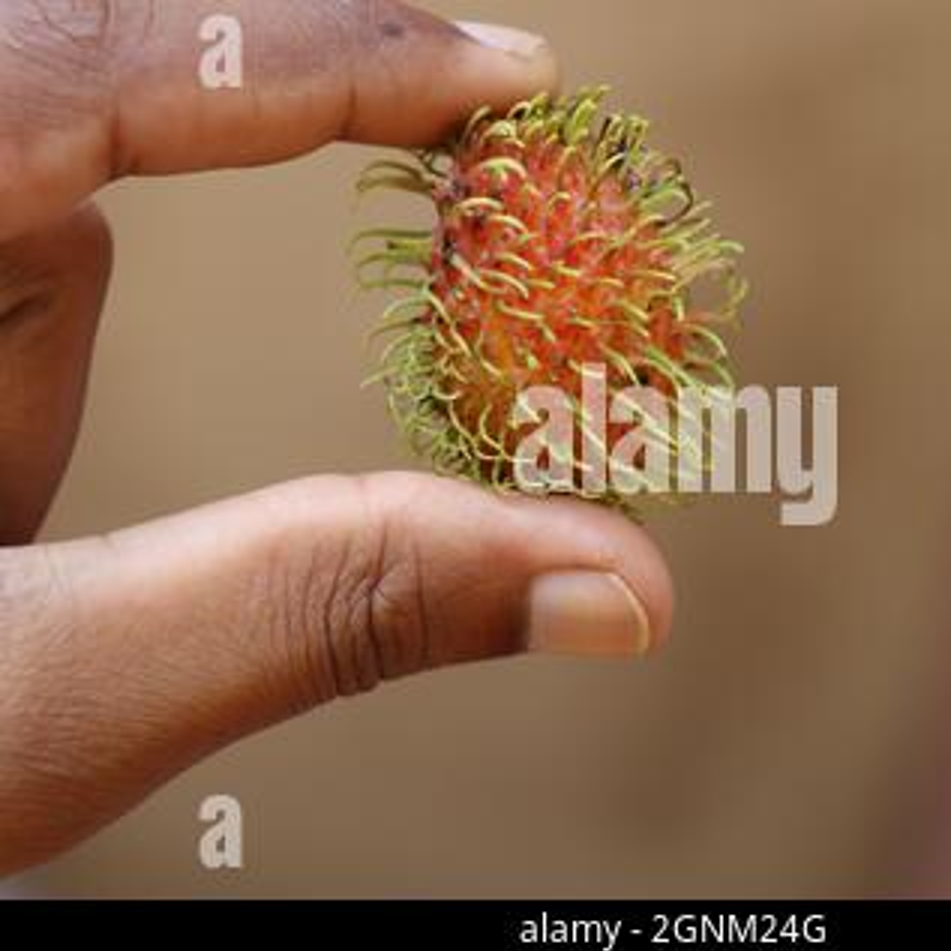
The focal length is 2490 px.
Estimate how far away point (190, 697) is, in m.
0.272
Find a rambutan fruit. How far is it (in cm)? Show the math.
Pixel: (544, 283)
Edge pixels: (409, 442), (658, 154)
Span in pixels = √((658 − 409)² + (442 − 154)²) = 381 px
Physical span ≈ 4.4 cm
Depth = focal length × physical span ÷ span in pixels = 2490 × 4.4 ÷ 381 = 28.8 cm
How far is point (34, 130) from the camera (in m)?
0.283
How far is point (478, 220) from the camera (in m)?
0.286
